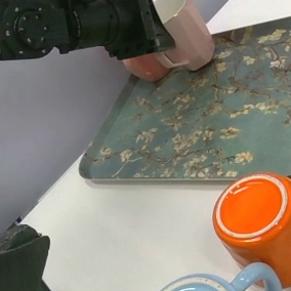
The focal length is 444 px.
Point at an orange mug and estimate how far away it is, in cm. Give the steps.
Pixel: (264, 216)
Edge pixels: (250, 262), (283, 176)
Apparent size = √((283 - 250)² + (262 - 176)²) = 92 px
True size ≈ 8.4 cm
Distance from the camera = focal length × true size / apparent size = 444 × 8.4 / 92 = 40.5 cm
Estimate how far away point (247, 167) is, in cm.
54.5
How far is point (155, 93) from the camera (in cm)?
75.3
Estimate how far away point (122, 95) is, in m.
0.787
